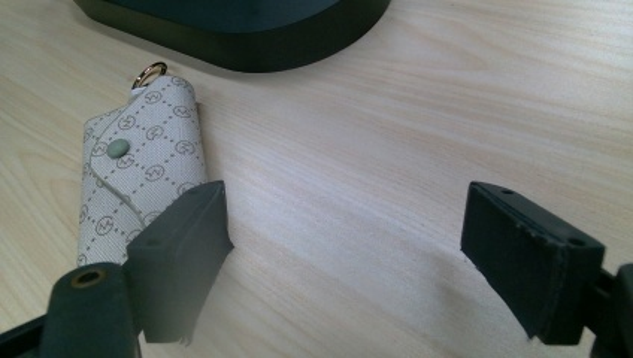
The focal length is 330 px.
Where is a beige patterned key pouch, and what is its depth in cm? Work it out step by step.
Position in the image: (144, 158)
Edges: (79, 217), (195, 103)
Apparent size = sqrt((195 - 79)^2 + (217 - 103)^2) = 163 px
Physical size ≈ 7.8 cm
Depth = focal length * physical size / apparent size = 330 * 7.8 / 163 = 15.8 cm
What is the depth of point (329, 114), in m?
0.173
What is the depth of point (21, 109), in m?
0.228
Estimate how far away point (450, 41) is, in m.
0.181
